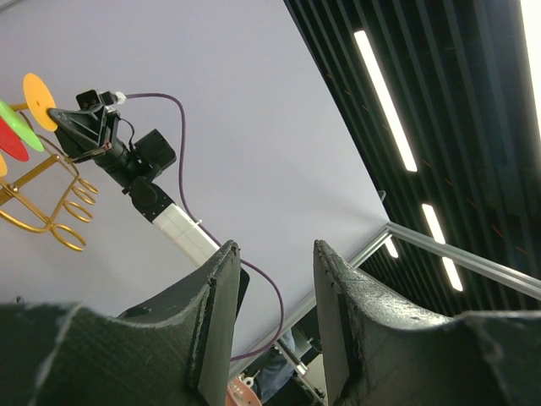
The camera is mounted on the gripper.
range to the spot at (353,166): 103 cm.
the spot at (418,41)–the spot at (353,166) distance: 150 cm.
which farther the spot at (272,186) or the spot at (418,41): The spot at (418,41).
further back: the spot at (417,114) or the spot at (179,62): The spot at (417,114).
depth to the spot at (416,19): 200 cm.
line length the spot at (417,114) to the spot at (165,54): 210 cm.
